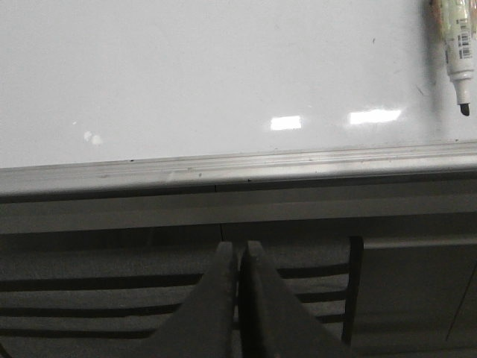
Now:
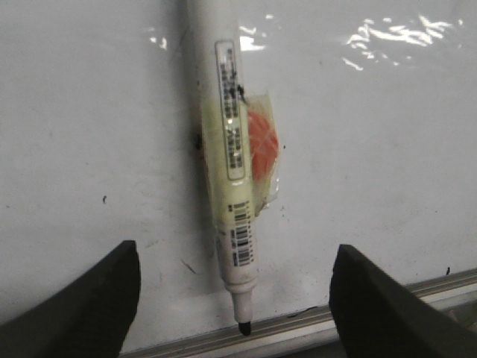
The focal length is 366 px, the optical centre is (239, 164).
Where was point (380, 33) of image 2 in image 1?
out of view
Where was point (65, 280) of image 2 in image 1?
[348, 88]
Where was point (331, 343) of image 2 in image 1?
out of view
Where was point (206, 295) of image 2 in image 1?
[431, 112]
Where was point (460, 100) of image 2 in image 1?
out of view
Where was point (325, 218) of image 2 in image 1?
out of view
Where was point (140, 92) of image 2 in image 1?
out of view
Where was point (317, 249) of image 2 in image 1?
out of view
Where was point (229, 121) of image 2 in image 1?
out of view
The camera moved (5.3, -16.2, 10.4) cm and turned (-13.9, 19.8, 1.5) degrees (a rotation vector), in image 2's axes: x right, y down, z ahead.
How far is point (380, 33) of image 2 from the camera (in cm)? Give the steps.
In image 1: out of view, so can't triangulate
Depth ≈ 15.5 cm
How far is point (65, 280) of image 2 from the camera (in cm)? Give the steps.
In image 1: (348, 88)
Lens distortion: small
Without the rotation = (348, 88) rotated by (13.9, -19.8, -1.5) degrees = (218, -8)
Parallax in y = -8 − 280 = -288 px
Pixels from centre = -8 − 164 = -172 px
Depth = (focal length × move down − pixels from centre × move ahead) / parallax = (366 × (-16.2) − (-172) × 10.4) / (-288) = (-5929.2 − (-1788.8)) / (-288) = -4140.4 / (-288) = 14.4 cm
